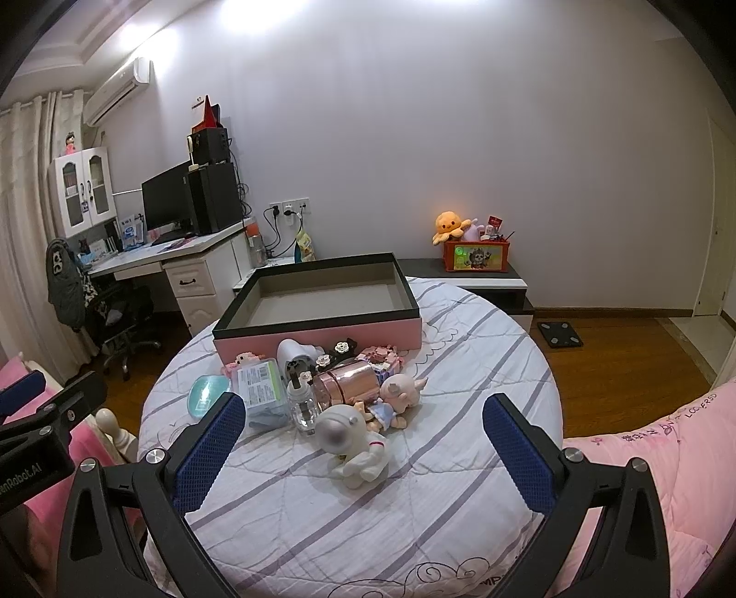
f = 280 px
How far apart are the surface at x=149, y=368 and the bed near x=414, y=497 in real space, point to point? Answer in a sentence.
The distance separating the surface at x=149, y=368 and the bed near x=414, y=497 is roughly 2.02 m.
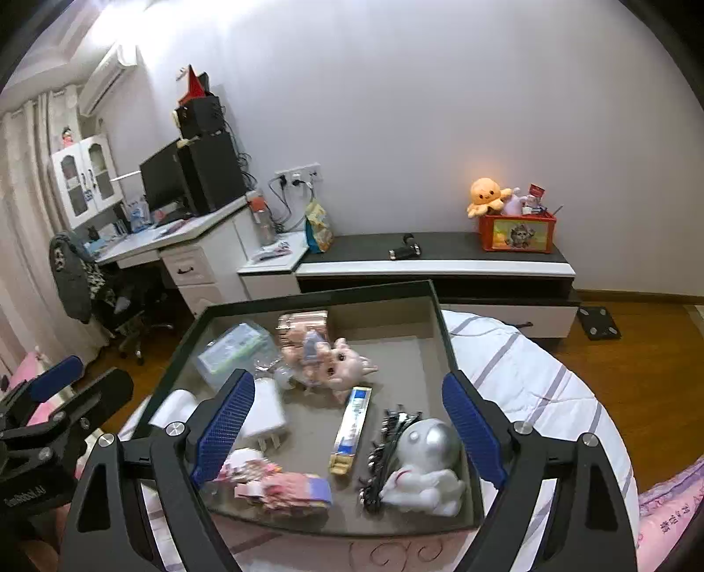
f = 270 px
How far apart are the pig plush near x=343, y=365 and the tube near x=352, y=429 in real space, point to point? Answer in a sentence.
The distance separating the pig plush near x=343, y=365 and the tube near x=352, y=429 is roughly 0.06 m.
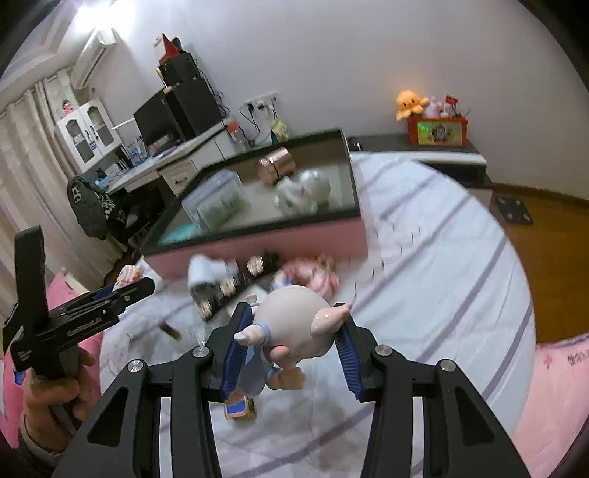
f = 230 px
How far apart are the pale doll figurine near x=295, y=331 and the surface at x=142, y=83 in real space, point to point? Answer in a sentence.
The distance separating the pale doll figurine near x=295, y=331 and the surface at x=142, y=83 is roughly 2.21 m.
